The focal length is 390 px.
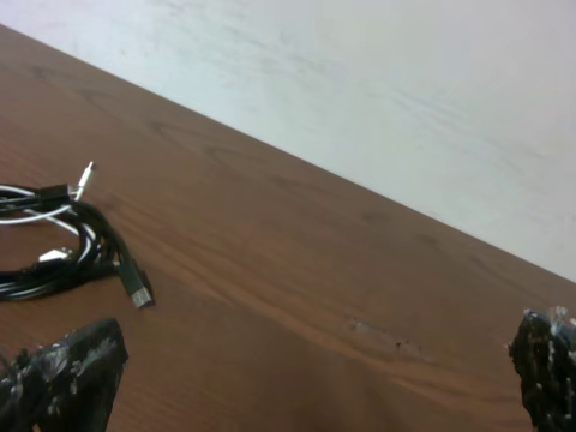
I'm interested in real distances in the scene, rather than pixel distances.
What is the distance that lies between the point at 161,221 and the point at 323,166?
310 millimetres

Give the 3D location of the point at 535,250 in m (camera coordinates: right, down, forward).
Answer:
(0.387, 0.054, 0.583)

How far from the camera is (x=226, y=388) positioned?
0.267 meters

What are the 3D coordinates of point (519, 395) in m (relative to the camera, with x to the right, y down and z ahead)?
(0.213, 0.165, 0.345)

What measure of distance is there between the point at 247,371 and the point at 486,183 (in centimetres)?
45.9

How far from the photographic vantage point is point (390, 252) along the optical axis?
0.481m

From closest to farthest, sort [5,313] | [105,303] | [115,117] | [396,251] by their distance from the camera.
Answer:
[5,313] < [105,303] < [396,251] < [115,117]

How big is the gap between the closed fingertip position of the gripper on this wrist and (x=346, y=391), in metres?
0.225

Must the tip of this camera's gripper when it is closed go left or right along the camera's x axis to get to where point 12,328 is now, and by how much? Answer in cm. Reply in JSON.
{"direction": "left", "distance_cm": 18.1}

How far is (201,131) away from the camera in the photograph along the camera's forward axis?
59.1cm

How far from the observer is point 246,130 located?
640 mm

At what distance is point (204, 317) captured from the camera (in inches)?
12.24

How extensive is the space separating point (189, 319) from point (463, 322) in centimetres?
28.8

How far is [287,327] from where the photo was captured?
32.9 cm

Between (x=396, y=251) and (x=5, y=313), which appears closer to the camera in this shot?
(x=5, y=313)

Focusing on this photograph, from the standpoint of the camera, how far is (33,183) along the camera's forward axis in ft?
1.237

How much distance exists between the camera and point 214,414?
0.251 meters

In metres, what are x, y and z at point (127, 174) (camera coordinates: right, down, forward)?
(-0.175, -0.046, 0.438)

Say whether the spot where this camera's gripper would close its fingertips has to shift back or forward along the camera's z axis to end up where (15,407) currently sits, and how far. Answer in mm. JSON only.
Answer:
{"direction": "back", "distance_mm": 31}

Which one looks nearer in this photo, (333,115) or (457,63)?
(457,63)

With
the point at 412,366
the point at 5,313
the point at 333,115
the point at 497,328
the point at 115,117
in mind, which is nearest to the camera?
the point at 5,313

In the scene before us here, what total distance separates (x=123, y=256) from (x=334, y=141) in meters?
0.382

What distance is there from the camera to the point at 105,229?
1.092 ft

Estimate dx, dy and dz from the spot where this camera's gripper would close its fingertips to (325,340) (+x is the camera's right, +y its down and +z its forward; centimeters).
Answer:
(2.7, 7.1, 23.5)

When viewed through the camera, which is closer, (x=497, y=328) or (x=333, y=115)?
(x=497, y=328)

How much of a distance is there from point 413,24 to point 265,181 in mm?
289

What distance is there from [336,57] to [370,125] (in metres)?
0.110
